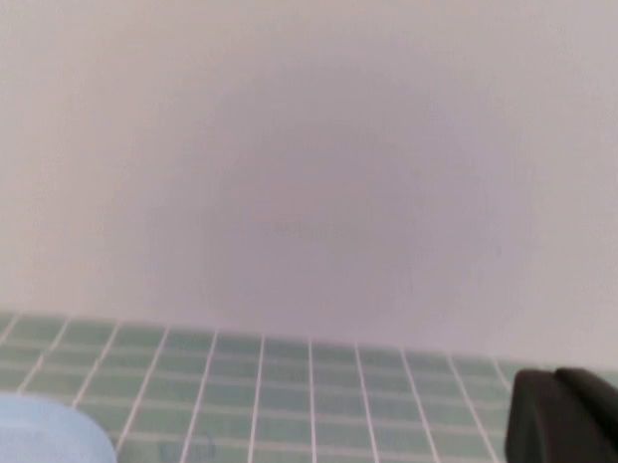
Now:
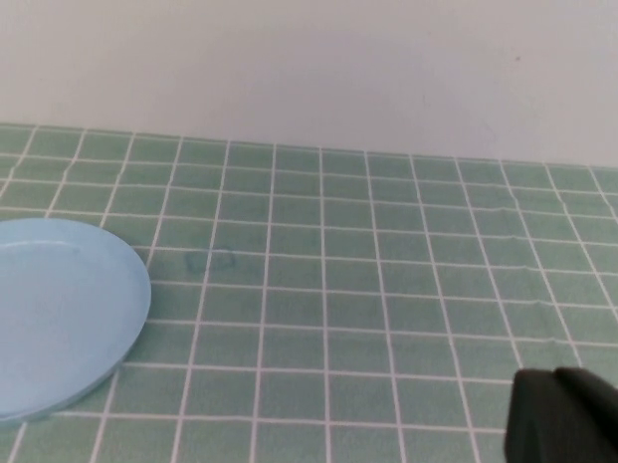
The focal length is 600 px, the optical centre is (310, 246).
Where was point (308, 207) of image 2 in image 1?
[296, 398]
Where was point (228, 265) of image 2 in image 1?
[207, 455]
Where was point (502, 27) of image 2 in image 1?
[484, 226]
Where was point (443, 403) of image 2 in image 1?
out of view
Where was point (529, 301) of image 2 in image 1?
out of view
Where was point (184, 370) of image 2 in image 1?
out of view
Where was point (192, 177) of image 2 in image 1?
[175, 364]
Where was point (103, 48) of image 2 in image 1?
[102, 236]
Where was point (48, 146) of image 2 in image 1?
[28, 332]
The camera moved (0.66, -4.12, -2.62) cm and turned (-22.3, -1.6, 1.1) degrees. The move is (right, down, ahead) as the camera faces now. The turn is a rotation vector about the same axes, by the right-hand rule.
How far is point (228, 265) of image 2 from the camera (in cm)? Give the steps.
Match in image 1: (207, 455)
Lens distortion: small
Without the rotation = (207, 455) rotated by (22.3, 1.6, -1.1) degrees = (231, 215)
Shift in y = 215 - 265 = -50 px
Pixels from centre = 215 - 246 = -31 px
Depth = (focal length * move down - pixels from centre * move ahead) / shift = (600 * (-4.12) - (-31) * (-2.62)) / (-50) = (-2472 - 81.22) / (-50) = -2553.22 / (-50) = 51.1 cm
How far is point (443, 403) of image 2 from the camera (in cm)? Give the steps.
Match in image 1: out of view, so can't triangulate
Depth by eye ~ 41.9 cm
